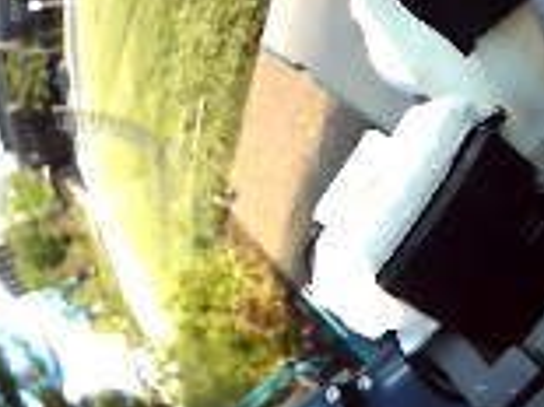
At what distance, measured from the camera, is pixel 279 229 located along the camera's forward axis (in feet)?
5.996

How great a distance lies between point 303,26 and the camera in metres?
0.463

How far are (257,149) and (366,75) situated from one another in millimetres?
1262

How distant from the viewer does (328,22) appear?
41.9cm

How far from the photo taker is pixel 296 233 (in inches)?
66.80

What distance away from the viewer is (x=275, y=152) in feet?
5.027

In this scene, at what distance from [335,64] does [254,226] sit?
1.672 metres

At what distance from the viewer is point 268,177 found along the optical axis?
1681 mm

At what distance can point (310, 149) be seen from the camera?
4.318 feet

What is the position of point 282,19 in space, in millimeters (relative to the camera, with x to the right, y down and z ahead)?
(19, -399, 490)

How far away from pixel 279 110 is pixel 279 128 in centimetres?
10.1

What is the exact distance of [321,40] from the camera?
1.477ft

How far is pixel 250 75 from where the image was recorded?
1429mm

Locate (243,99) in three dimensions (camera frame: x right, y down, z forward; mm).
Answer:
(-182, -633, 1567)

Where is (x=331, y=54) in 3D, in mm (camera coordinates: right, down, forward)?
(115, -283, 450)
